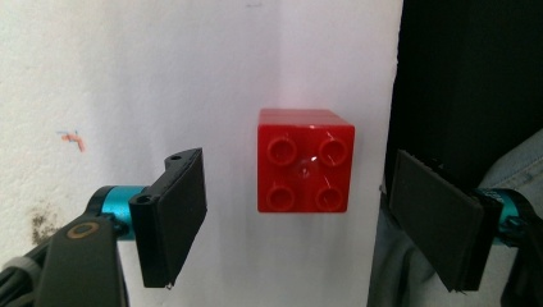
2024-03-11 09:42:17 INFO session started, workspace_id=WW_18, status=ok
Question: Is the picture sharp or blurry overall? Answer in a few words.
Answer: Fairly sharp, slightly grainy

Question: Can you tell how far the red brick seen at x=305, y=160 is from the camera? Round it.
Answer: 9 cm

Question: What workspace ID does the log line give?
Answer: The log line gives the workspace ID as WW_18.

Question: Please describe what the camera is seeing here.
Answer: A red toy block with four round studs sits on a pale, slightly marked surface between two black gripper fingers. The fingers have teal parts behind them. On the right, past the edge of the pale surface, there is a dark area and some grey fabric.

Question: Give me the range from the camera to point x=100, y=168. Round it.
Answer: 13 cm

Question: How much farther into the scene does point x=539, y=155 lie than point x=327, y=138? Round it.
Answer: 12 cm

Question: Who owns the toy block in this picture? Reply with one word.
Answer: Unknown

